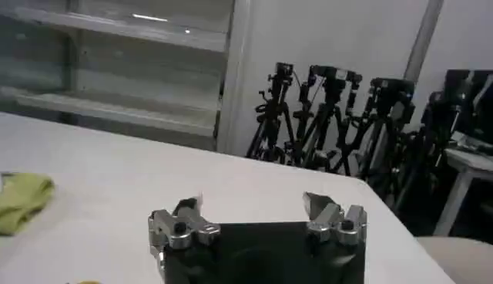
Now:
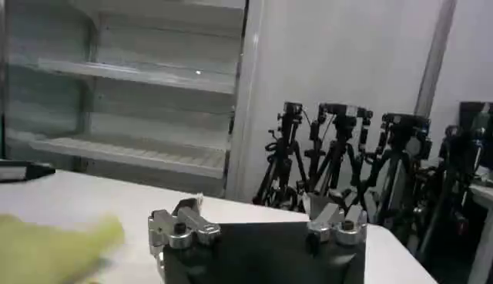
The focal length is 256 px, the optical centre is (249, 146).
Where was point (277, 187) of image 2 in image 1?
[266, 147]
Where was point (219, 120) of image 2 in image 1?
[210, 80]
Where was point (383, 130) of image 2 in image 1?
[370, 95]
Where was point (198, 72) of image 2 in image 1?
[188, 29]
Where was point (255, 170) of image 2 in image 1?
[245, 127]
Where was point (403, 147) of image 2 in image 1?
[388, 111]
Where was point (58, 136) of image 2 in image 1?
[44, 93]
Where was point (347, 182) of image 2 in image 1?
[333, 144]
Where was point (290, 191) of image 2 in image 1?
[278, 151]
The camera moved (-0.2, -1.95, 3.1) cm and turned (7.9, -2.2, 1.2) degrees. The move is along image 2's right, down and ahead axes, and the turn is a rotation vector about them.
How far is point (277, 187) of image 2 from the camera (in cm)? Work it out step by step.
In image 1: (266, 147)
Lens distortion: small
Without the rotation = (266, 147) rotated by (-7.9, 2.2, -1.2) degrees = (277, 182)
Parallax in y = 182 − 187 = -5 px, too small to triangulate
Depth ≈ 112.9 cm
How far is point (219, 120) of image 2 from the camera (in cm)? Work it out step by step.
In image 1: (210, 80)
Lens distortion: small
Without the rotation = (210, 80) rotated by (-7.9, 2.2, -1.2) degrees = (220, 118)
Parallax in y = 118 − 120 = -2 px, too small to triangulate
Depth ≈ 143.3 cm
